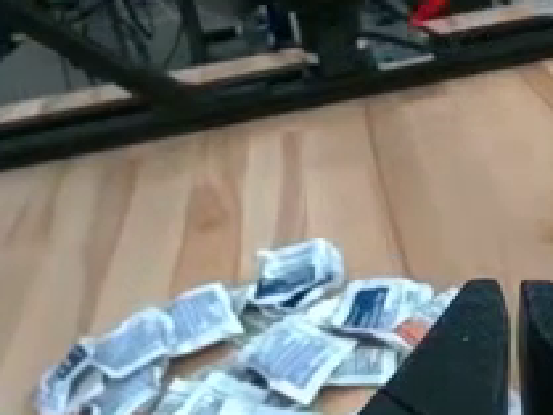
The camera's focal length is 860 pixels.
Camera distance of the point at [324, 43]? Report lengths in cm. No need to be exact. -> 77 cm
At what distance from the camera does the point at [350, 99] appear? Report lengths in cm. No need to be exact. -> 77 cm
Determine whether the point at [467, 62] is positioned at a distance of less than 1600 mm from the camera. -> yes
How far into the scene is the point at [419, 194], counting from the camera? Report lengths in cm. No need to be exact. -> 58 cm
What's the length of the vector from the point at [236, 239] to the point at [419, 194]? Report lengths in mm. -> 125 mm
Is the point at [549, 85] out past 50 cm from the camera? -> yes
